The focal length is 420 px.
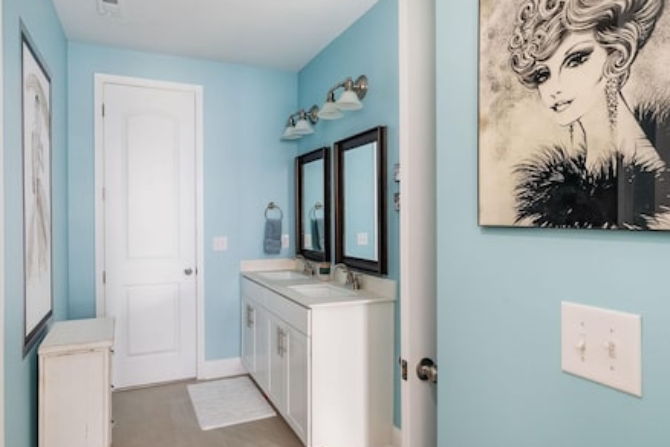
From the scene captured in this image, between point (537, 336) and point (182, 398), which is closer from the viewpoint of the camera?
point (537, 336)

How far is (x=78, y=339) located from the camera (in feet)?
6.50

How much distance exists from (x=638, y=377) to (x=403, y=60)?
86cm

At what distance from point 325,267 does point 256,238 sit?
80cm

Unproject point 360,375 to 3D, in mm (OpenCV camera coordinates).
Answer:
(131, 852, 2350)

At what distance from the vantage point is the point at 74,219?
117 inches

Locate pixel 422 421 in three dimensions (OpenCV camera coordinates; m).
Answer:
(0.24, 0.54, 1.16)

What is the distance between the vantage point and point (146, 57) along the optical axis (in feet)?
10.6

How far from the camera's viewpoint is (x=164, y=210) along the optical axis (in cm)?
329

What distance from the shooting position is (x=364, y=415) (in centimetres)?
236

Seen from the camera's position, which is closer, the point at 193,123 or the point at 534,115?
the point at 534,115

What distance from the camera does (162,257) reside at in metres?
3.28

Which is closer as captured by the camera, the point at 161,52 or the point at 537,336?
the point at 537,336

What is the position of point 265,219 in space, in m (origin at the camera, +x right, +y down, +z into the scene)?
(-0.62, -0.03, 3.64)

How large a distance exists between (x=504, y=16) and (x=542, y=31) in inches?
4.2

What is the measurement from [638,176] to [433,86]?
2.01 feet

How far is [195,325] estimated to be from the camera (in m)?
3.37

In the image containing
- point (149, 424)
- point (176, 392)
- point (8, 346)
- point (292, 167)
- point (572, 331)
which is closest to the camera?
point (572, 331)

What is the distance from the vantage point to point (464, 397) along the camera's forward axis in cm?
102

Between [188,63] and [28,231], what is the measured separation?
6.94ft

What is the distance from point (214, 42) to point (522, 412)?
10.1ft

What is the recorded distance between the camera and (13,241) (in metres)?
1.51

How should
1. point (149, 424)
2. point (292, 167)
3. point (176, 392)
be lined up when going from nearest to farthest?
point (149, 424), point (176, 392), point (292, 167)
